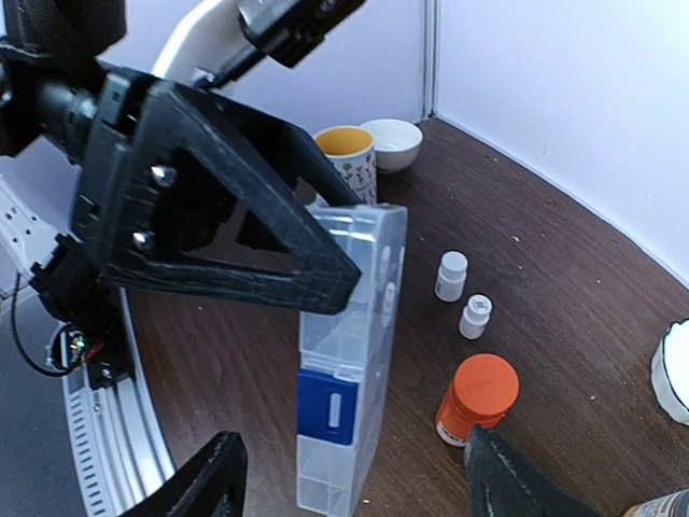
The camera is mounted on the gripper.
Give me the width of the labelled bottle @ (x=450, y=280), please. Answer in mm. 31mm
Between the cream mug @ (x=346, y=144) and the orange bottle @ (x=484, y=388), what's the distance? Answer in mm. 380mm
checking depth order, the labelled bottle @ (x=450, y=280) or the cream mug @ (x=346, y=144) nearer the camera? the labelled bottle
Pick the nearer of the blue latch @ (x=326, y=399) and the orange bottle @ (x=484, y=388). the blue latch
